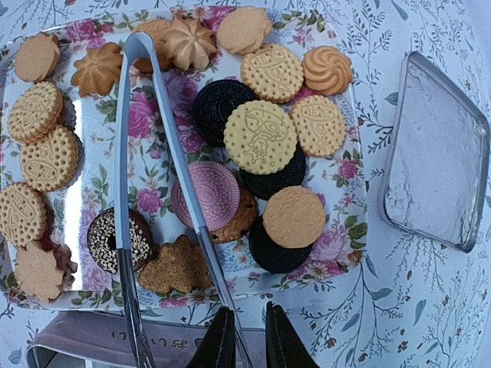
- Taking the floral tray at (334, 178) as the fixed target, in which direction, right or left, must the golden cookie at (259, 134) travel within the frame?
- Right.
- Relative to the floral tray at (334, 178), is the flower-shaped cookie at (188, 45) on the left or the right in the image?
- Left.
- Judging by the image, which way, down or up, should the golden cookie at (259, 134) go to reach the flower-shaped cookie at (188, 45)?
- Up.
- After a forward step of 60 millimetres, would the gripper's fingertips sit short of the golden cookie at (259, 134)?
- Yes.
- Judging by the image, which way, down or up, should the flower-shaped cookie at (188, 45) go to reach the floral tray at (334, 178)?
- Down.
